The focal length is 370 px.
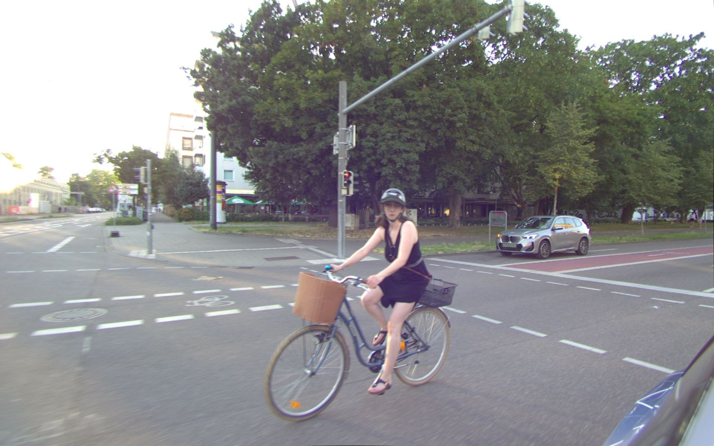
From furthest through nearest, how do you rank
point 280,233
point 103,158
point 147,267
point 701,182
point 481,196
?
point 481,196, point 103,158, point 701,182, point 280,233, point 147,267

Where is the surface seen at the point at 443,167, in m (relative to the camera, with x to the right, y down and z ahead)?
(4.90, -2.69, 19.90)

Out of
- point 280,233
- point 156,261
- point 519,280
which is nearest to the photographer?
point 519,280

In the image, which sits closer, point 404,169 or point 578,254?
point 578,254

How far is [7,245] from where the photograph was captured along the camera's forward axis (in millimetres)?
15408

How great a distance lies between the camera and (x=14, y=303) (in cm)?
609

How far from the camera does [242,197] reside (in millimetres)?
51765

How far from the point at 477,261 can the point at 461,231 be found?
40.2ft

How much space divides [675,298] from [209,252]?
1387cm

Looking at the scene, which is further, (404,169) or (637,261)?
(404,169)

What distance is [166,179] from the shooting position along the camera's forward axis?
170 feet

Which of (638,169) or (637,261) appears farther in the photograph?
(638,169)

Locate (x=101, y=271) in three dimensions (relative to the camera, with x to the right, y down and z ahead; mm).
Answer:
(-6520, 1331, 9610)

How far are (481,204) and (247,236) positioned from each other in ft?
218

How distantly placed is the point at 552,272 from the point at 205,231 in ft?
65.8

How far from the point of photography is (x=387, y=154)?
17.3 metres

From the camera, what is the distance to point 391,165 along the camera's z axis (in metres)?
17.6

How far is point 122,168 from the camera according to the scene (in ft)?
143

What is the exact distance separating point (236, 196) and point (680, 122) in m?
45.3

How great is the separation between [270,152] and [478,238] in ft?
38.3

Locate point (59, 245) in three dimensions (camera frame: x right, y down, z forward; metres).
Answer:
(-12.85, 1.11, 16.22)

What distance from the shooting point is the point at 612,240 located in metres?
20.8

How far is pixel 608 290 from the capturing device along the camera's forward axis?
24.8 feet
